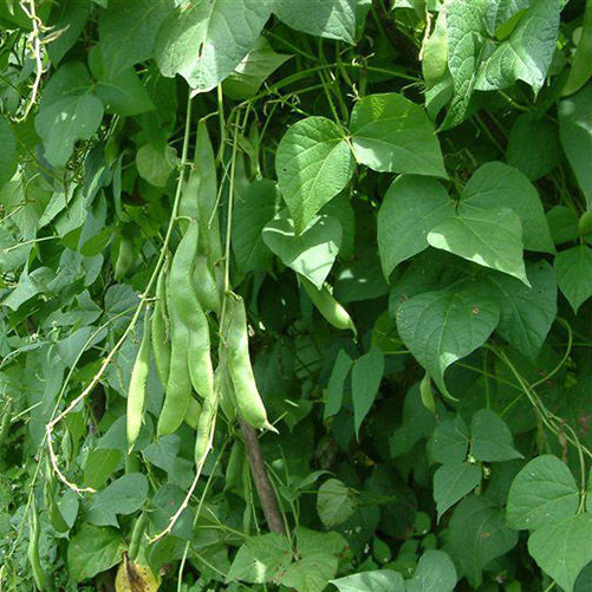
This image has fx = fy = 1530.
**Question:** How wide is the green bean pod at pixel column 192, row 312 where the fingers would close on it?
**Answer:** 0.7 inches.

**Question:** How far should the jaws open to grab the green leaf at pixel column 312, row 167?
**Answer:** 2.2 inches.

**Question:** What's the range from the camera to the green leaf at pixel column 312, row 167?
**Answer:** 43.6 inches.

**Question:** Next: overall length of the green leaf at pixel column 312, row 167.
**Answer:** 3.3 inches.

